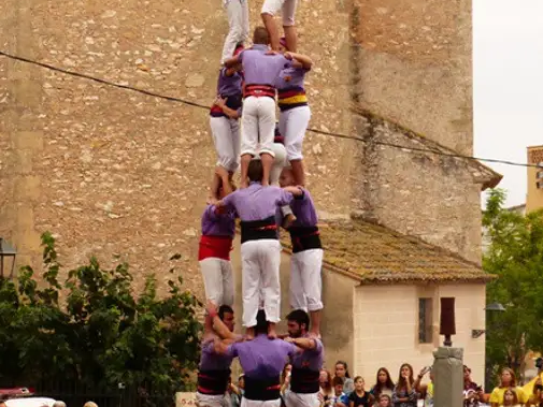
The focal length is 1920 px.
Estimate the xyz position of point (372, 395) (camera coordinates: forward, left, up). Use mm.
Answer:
(25455, -1336, -2543)

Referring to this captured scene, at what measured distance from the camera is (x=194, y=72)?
120 ft

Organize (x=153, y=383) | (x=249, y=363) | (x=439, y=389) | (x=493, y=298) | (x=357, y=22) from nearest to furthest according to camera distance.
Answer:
1. (x=249, y=363)
2. (x=439, y=389)
3. (x=153, y=383)
4. (x=357, y=22)
5. (x=493, y=298)

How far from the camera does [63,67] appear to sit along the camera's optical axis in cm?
3621

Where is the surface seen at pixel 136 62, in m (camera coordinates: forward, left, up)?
(36.42, 2.57, 2.67)

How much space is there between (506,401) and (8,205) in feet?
51.3

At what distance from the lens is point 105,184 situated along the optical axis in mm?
36113

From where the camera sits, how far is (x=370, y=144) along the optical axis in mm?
41660

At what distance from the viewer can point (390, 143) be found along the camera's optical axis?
41.8m

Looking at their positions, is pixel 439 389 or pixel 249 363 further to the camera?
pixel 439 389

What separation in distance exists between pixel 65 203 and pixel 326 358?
225 inches

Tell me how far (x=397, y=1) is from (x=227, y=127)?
24.8 meters

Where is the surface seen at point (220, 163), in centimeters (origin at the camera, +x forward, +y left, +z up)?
(1942, 51, 40)

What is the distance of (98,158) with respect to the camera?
36169mm

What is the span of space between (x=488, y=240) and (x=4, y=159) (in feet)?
116

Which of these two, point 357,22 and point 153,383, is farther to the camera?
point 357,22

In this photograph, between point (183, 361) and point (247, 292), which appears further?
point (183, 361)

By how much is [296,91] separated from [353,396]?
692cm

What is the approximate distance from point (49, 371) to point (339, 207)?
9.03 m

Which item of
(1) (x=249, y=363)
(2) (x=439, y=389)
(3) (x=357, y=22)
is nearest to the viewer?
(1) (x=249, y=363)

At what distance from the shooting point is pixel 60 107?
36222mm

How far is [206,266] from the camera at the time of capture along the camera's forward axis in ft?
62.6

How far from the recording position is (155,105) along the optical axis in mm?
36522
